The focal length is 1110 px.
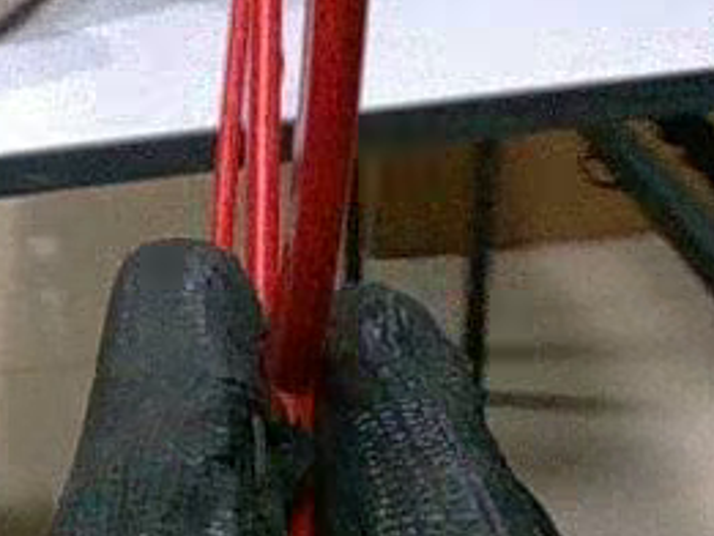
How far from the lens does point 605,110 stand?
378 millimetres

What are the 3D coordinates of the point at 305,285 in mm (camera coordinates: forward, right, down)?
(80, -4, 1)

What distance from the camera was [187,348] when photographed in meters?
0.073

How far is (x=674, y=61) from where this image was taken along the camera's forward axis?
383 millimetres

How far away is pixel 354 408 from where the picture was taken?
74mm

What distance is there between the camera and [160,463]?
0.063m

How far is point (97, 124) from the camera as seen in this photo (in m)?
0.351

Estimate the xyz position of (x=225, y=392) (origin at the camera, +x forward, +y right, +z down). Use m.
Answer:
(0.069, -0.008, 0.008)

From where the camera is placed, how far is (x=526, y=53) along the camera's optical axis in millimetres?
392

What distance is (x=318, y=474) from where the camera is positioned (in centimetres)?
7.4

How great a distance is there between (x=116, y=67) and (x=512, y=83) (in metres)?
0.137

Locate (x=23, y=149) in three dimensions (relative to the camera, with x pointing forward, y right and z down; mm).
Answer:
(340, -107, -38)

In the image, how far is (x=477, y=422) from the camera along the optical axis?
7.4 cm
